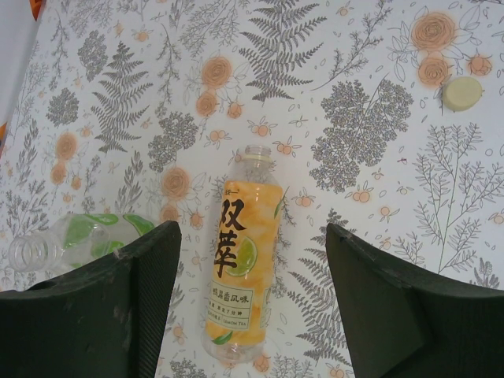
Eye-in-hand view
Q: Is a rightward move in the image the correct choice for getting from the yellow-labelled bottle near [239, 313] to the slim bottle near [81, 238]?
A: no
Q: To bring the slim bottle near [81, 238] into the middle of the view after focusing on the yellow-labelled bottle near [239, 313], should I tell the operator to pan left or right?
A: left
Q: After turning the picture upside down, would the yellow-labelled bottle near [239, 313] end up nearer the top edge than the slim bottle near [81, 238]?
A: yes
